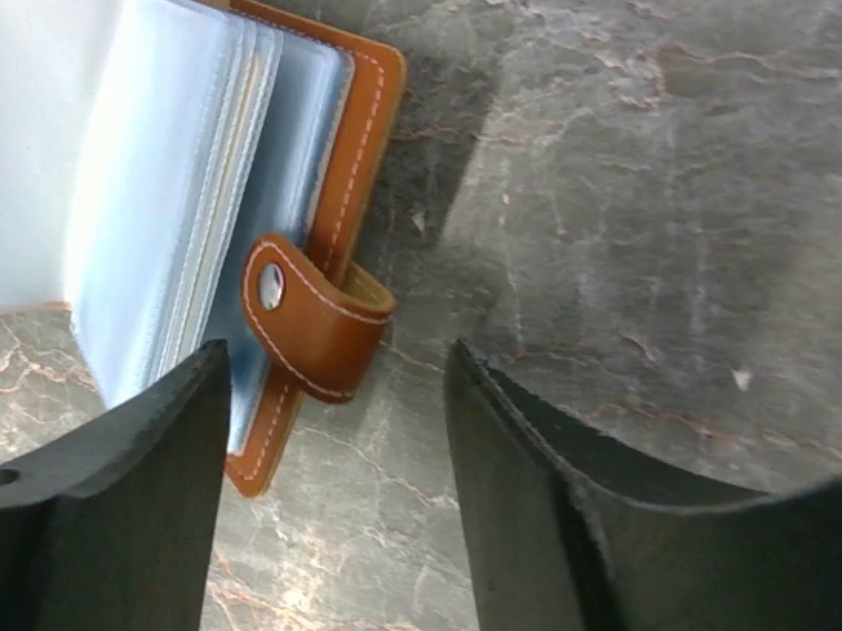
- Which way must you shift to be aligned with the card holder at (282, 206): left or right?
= left
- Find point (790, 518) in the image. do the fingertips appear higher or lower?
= higher
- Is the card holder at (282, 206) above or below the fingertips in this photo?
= above
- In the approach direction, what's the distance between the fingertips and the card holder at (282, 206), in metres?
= 0.013
